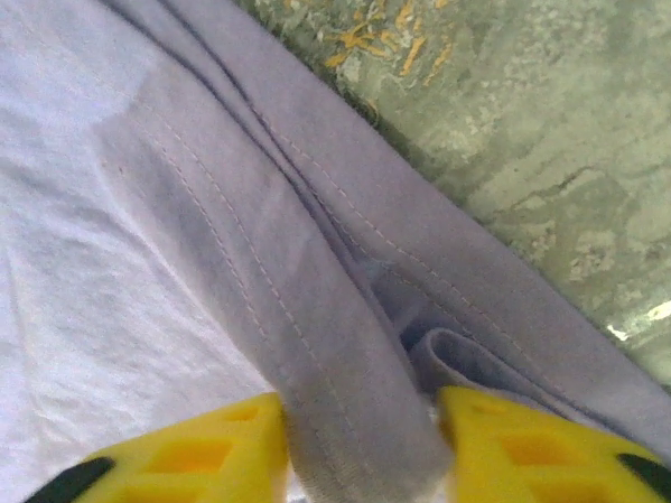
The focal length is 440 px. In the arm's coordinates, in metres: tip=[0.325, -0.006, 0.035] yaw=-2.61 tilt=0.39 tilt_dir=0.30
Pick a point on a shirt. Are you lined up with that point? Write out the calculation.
Shirt: at (337, 346)
Where the gripper would land: (364, 410)
Gap right in the picture ≈ -0.004 m
Gap up in the picture ≈ 0.017 m
Picture right, in the arm's axes = (cos(yaw), sin(yaw)) = (cos(-2.61), sin(-2.61)) = (-0.862, -0.507)
Picture up, in the arm's axes = (-sin(yaw), cos(yaw)) = (0.507, -0.862)
Move = gap right * picture right + gap up * picture up = -0.004 * (-0.862, -0.507) + 0.017 * (0.507, -0.862) = (0.012, -0.013) m
Goal = tip + move = (0.325, -0.006) + (0.012, -0.013) = (0.337, -0.019) m
Length of the move = sqrt(0.012^2 + (-0.013)^2) = 0.018 m
Lined up (within 0.02 m)? 0.018 < 0.02, so yes
